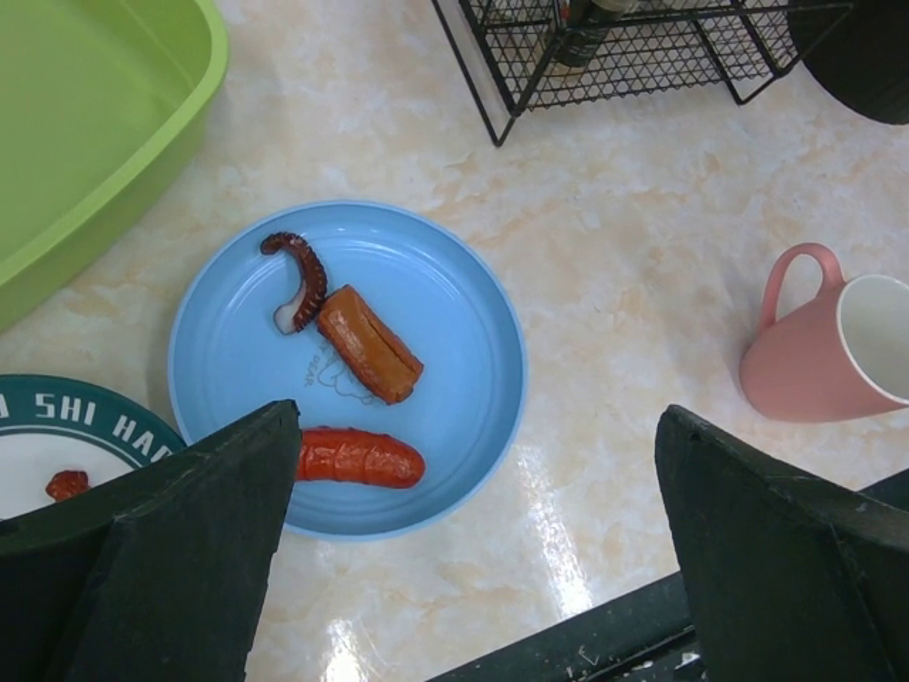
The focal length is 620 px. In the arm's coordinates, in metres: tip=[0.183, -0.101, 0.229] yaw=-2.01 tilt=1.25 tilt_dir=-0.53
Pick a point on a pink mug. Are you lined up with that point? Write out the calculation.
Pink mug: at (848, 361)
Going straight down, the gripper lands at: (375, 506)
Offset right in the image ≈ 0.251 m
Offset up in the image ≈ 0.077 m
Image right, in the arm's axes = (cos(yaw), sin(yaw)) = (cos(-2.01), sin(-2.01)) = (-0.425, -0.905)
Image up, in the arm's axes = (-sin(yaw), cos(yaw)) = (0.905, -0.425)
Move = offset right × image right + offset up × image up = 0.251 × (-0.425, -0.905) + 0.077 × (0.905, -0.425) = (-0.037, -0.260) m
Goal = tip + move = (0.183, -0.101) + (-0.037, -0.260) = (0.146, -0.361) m
Length of the move = √((-0.037)² + (-0.260)²) = 0.263 m
Lined up (within 0.02 m)? 0.263 ≥ 0.02, so no
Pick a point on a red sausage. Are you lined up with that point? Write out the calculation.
Red sausage: at (350, 455)
Going straight down, the gripper lands at: (375, 506)
Offset right in the image ≈ -0.016 m
Offset up in the image ≈ 0.025 m
Image right, in the arm's axes = (cos(yaw), sin(yaw)) = (cos(-2.01), sin(-2.01)) = (-0.425, -0.905)
Image up, in the arm's axes = (-sin(yaw), cos(yaw)) = (0.905, -0.425)
Move = offset right × image right + offset up × image up = -0.016 × (-0.425, -0.905) + 0.025 × (0.905, -0.425) = (0.029, 0.004) m
Goal = tip + move = (0.183, -0.101) + (0.029, 0.004) = (0.212, -0.097) m
Length of the move = √(0.029² + 0.004²) = 0.029 m
Lined up (within 0.02 m)? 0.029 ≥ 0.02, so no
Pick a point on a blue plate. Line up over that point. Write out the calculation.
Blue plate: at (425, 283)
Going straight down, the gripper lands at: (375, 506)
Offset right in the image ≈ 0.025 m
Offset up in the image ≈ 0.140 m
Image right, in the arm's axes = (cos(yaw), sin(yaw)) = (cos(-2.01), sin(-2.01)) = (-0.425, -0.905)
Image up, in the arm's axes = (-sin(yaw), cos(yaw)) = (0.905, -0.425)
Move = offset right × image right + offset up × image up = 0.025 × (-0.425, -0.905) + 0.140 × (0.905, -0.425) = (0.116, -0.082) m
Goal = tip + move = (0.183, -0.101) + (0.116, -0.082) = (0.299, -0.183) m
Length of the move = √(0.116² + (-0.082)²) = 0.142 m
Lined up to begin with (within 0.02 m)? 0.142 ≥ 0.02, so no
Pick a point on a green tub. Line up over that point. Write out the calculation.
Green tub: at (33, 100)
Going straight down, the gripper lands at: (375, 506)
Offset right in the image ≈ -0.219 m
Offset up in the image ≈ 0.232 m
Image right, in the arm's axes = (cos(yaw), sin(yaw)) = (cos(-2.01), sin(-2.01)) = (-0.425, -0.905)
Image up, in the arm's axes = (-sin(yaw), cos(yaw)) = (0.905, -0.425)
Move = offset right × image right + offset up × image up = -0.219 × (-0.425, -0.905) + 0.232 × (0.905, -0.425) = (0.303, 0.100) m
Goal = tip + move = (0.183, -0.101) + (0.303, 0.100) = (0.486, -0.001) m
Length of the move = √(0.303² + 0.100²) = 0.319 m
Lined up to begin with (within 0.02 m)? 0.319 ≥ 0.02, so no
